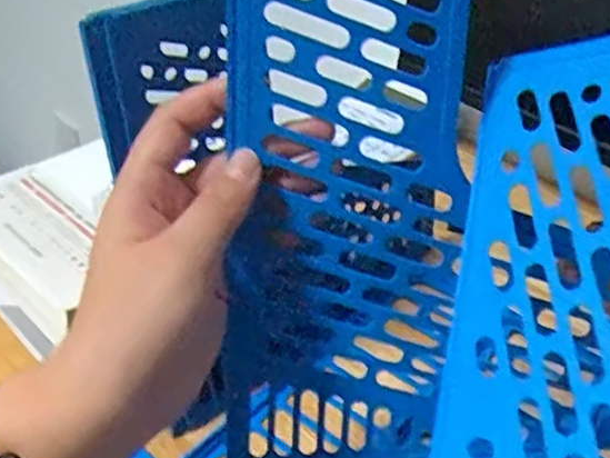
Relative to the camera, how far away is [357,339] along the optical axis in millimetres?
328

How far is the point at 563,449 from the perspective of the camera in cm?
24.4

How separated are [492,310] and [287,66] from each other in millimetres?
120

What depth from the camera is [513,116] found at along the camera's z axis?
29.6 cm

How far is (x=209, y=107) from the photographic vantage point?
0.946 ft

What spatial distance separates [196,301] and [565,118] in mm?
155

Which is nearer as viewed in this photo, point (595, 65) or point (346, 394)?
point (595, 65)

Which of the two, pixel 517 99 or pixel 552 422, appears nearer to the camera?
pixel 552 422

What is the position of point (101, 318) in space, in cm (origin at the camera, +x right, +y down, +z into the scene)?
(-7.2, 3.2, 26.1)

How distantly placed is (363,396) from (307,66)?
0.497ft

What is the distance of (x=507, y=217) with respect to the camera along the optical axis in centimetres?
28.4

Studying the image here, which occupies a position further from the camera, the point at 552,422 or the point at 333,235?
the point at 333,235

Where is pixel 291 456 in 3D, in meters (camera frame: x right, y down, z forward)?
(-0.006, 0.104, 0.346)

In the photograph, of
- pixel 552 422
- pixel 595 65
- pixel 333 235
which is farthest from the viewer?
pixel 333 235

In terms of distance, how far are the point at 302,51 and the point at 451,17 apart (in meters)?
0.059

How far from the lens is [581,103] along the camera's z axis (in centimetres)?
27.9

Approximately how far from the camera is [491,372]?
0.884 ft

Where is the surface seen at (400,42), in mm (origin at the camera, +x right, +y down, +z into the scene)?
(37, -72, 283)

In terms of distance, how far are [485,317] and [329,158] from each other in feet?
0.280

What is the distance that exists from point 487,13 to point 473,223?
0.391 meters

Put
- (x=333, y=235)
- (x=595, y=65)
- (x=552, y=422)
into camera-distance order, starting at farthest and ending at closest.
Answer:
(x=333, y=235) > (x=595, y=65) > (x=552, y=422)

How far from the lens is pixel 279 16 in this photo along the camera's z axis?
10.69 inches

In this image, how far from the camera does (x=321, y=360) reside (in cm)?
32.8
